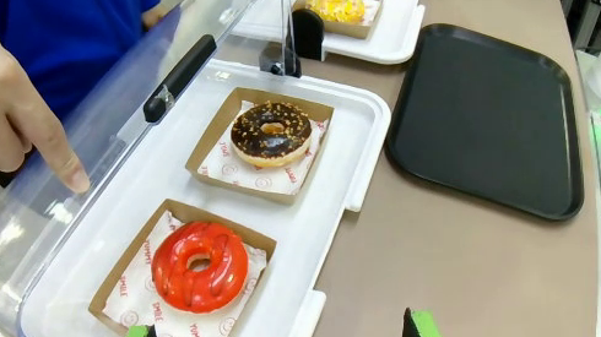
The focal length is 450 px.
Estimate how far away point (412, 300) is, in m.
0.403
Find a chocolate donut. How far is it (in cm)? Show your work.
Position in the image: (269, 134)
Opposite edges: (231, 134), (310, 134)
Span in pixels = 310 - 231 = 79 px
Physical span ≈ 9.2 cm
Depth = focal length · physical span / span in pixels = 450 · 9.2 / 79 = 52.4 cm
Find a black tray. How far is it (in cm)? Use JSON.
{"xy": [485, 121], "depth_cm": 53.1}
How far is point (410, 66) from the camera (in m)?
0.596
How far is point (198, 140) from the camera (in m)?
0.550
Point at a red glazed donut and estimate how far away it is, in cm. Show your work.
Position in the image: (199, 292)
Opposite edges: (166, 302), (235, 233)
Span in pixels = √((235 - 166)² + (302 - 233)²) = 98 px
Physical span ≈ 9.0 cm
Depth = focal length · physical span / span in pixels = 450 · 9.0 / 98 = 41.3 cm
